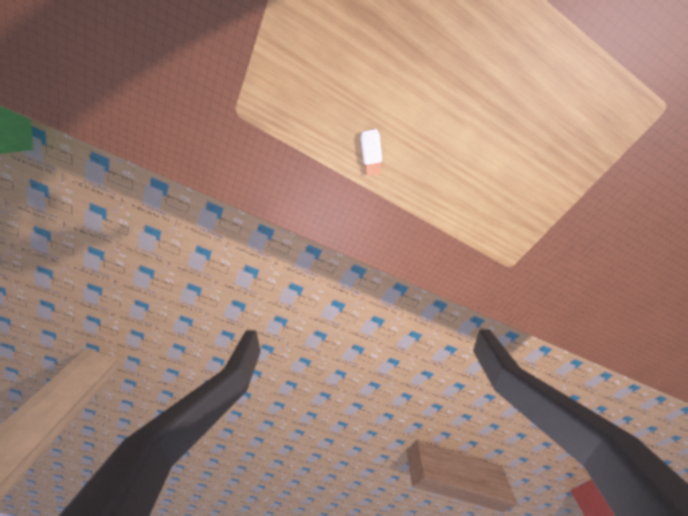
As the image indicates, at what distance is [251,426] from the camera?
6.055 ft

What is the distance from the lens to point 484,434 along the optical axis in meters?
1.816

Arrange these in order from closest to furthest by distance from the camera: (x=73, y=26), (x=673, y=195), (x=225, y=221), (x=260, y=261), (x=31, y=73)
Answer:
(x=73, y=26)
(x=31, y=73)
(x=673, y=195)
(x=225, y=221)
(x=260, y=261)

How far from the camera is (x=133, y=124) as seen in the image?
0.354 m

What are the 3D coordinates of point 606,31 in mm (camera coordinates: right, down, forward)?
(284, -245, 297)

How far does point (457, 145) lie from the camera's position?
13.97 inches

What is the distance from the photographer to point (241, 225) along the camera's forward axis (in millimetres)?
1150

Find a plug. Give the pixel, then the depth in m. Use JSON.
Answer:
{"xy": [371, 151], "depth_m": 0.349}

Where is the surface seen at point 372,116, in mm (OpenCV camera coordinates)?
(36, -176, 341)

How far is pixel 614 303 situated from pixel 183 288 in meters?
1.494

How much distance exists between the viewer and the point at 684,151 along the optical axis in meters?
0.351

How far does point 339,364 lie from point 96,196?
1.359 m

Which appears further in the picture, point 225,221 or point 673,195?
point 225,221

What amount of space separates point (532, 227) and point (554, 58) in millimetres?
208

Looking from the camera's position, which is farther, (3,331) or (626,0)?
(3,331)

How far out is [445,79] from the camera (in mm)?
321

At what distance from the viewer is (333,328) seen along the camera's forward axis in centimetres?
141.0

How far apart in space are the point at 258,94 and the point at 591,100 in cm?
39.9
